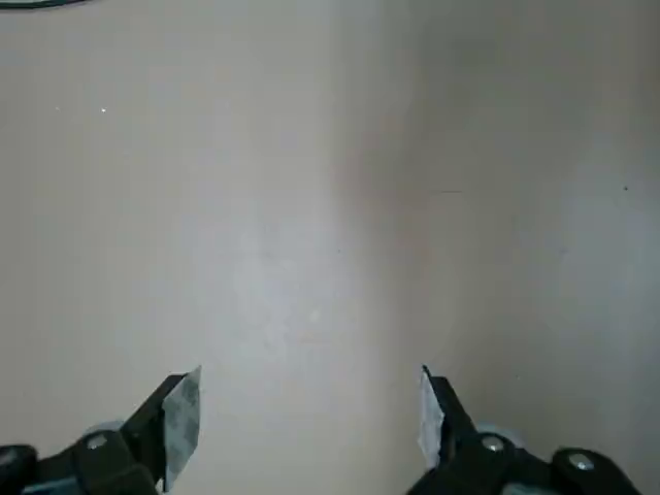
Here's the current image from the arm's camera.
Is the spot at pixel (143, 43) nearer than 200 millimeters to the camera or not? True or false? False.
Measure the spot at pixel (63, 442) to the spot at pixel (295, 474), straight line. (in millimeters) Around 297 millimeters, point to point.
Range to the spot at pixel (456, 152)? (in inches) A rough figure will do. Somewhere near 16 inches.
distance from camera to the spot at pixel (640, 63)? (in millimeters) The camera is 386 millimeters from the spot at pixel (640, 63).
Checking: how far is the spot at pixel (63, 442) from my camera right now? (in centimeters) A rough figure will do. Approximately 50 centimeters.
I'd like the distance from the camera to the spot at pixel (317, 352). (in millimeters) Approximately 462 millimeters.
